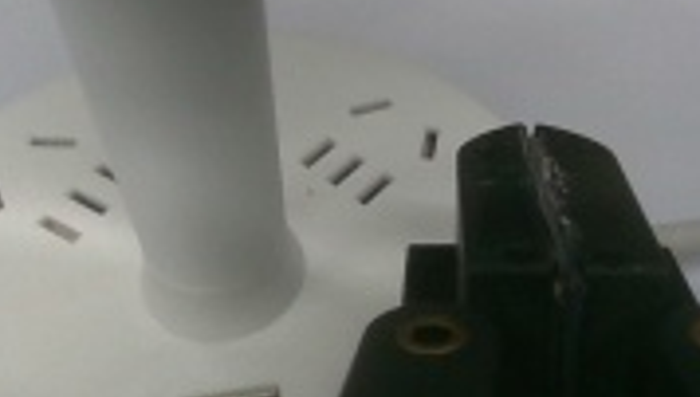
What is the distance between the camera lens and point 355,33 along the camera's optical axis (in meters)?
0.22

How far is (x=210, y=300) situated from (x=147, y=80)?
0.04 metres

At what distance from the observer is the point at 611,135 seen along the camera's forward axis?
0.20m

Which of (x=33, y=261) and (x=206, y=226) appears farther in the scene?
(x=33, y=261)

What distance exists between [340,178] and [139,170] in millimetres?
49

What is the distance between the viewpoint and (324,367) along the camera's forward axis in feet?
0.42

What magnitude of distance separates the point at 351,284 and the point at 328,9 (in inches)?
4.32

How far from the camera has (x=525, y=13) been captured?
224 millimetres

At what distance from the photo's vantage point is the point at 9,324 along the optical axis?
0.437ft

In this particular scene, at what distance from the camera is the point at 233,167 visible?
0.352 feet

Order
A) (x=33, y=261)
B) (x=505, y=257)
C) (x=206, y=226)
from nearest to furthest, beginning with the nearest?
(x=505, y=257) < (x=206, y=226) < (x=33, y=261)

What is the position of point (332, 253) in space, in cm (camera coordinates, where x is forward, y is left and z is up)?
(13.9, 0.2, -0.9)

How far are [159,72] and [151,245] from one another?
3.5cm

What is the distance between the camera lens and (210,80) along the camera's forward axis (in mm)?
95

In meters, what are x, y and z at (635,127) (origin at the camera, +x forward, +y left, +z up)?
(0.197, -0.068, 0.017)

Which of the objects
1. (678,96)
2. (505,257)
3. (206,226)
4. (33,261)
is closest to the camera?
(505,257)

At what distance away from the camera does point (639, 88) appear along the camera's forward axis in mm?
206

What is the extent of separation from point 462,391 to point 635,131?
14.7 centimetres

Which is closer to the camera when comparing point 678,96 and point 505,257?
point 505,257

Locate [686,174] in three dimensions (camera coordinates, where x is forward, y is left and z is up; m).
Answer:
(0.188, -0.077, 0.005)

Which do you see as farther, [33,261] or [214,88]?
[33,261]

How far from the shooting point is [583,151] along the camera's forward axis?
0.11 m

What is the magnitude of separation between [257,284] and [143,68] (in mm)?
45
